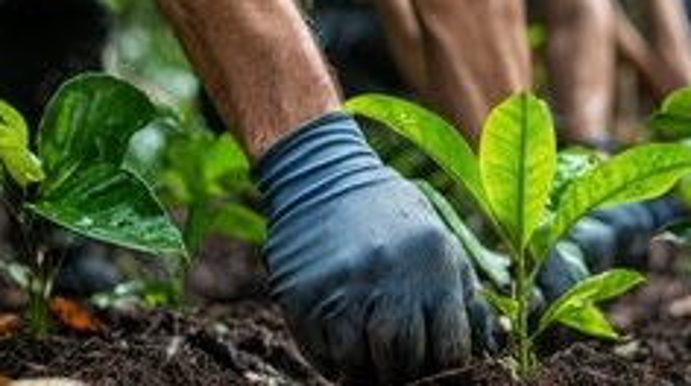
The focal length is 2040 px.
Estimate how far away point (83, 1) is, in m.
1.655
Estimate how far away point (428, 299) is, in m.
1.169
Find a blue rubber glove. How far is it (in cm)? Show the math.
Position in the image: (364, 261)
Edges: (285, 135), (434, 369)
Apparent span = √((434 − 285)² + (369 − 135)²) = 277 px
True span ≈ 16.0 cm
Depth = focal length × true span ÷ apparent span = 2040 × 16.0 ÷ 277 = 117.8 cm
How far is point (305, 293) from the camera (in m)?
1.173
